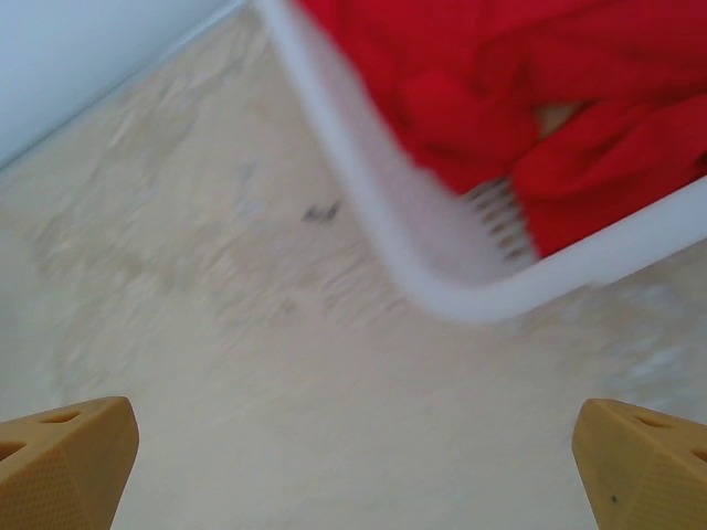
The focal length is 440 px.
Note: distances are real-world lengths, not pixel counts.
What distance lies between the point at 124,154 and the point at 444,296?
1.388ft

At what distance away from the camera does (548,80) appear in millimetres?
216

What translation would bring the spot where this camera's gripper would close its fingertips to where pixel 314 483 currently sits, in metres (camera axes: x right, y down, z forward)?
(-0.024, 0.105, 0.178)

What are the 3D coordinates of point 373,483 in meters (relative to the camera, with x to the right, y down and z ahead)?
(0.014, 0.131, 0.257)

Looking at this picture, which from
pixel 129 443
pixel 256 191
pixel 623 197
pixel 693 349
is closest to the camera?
pixel 129 443

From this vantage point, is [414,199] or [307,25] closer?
[414,199]

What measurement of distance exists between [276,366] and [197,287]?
0.11 meters

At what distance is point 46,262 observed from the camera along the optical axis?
1.506ft

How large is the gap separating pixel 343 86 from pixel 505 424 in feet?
0.68

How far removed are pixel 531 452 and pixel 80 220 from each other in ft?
1.54

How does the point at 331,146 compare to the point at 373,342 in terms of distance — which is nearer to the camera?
the point at 331,146

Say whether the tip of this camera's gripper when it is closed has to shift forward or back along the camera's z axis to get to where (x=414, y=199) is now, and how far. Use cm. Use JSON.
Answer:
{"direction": "forward", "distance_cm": 13.0}

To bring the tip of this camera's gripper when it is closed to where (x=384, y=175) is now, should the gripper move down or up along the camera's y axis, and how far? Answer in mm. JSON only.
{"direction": "up", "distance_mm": 76}

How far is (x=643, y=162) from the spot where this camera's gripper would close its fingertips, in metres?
0.17

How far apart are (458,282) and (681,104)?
0.12 metres

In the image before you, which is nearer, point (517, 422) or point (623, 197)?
point (623, 197)

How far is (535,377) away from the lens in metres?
0.24

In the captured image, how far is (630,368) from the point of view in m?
0.22

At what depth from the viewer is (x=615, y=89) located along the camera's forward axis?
0.20 m

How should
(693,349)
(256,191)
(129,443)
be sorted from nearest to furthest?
1. (129,443)
2. (693,349)
3. (256,191)

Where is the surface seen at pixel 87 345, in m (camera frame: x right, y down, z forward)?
(-0.240, 0.076, 0.394)

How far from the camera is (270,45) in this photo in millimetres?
411

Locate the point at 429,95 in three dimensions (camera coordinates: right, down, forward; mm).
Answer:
(41, -87, 227)

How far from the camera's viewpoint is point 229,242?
0.36 m

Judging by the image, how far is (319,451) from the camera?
27.7 centimetres

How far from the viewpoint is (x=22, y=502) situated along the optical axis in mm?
65

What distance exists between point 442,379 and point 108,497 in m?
0.20
